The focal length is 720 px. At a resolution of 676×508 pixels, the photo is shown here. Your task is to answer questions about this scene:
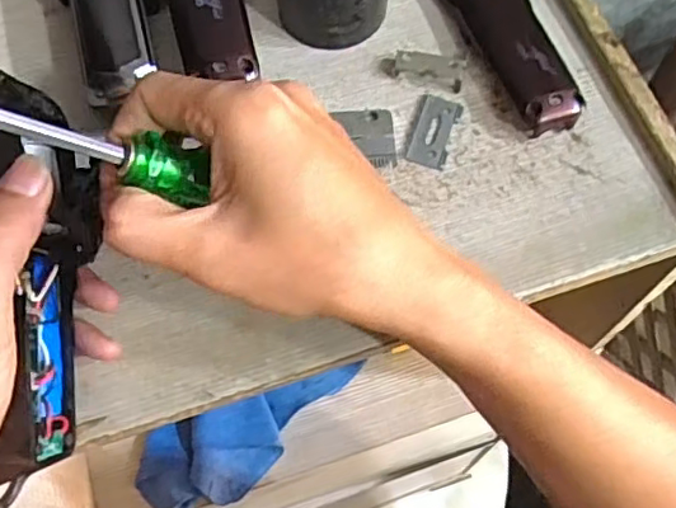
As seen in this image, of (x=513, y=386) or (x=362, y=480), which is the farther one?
(x=362, y=480)

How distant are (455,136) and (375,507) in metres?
0.900

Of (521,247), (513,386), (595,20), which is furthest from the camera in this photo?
(595,20)

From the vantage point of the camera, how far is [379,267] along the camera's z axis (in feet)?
0.838

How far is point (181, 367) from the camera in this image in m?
0.322

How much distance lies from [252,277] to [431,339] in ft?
0.226

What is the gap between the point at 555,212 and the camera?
13.51 inches

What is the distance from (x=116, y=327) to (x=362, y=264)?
0.443 ft

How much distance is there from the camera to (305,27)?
374 mm

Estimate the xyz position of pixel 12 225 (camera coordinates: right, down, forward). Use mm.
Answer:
(-119, -10, 263)

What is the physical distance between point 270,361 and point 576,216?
6.25 inches

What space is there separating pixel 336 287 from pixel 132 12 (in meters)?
0.195

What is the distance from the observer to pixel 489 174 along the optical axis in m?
0.354

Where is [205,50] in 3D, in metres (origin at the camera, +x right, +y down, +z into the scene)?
(-0.064, -0.098, 0.348)

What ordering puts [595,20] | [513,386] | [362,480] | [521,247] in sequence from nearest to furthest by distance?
1. [513,386]
2. [521,247]
3. [595,20]
4. [362,480]

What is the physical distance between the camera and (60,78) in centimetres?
38.5

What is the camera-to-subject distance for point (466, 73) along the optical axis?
374mm

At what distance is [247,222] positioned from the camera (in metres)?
0.253

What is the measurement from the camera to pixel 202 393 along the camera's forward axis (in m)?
0.316

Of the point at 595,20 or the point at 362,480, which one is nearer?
the point at 595,20

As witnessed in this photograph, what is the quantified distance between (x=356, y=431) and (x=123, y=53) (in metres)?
0.350

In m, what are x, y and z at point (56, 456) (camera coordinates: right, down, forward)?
(-0.116, 0.084, 0.298)

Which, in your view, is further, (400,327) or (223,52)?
(223,52)
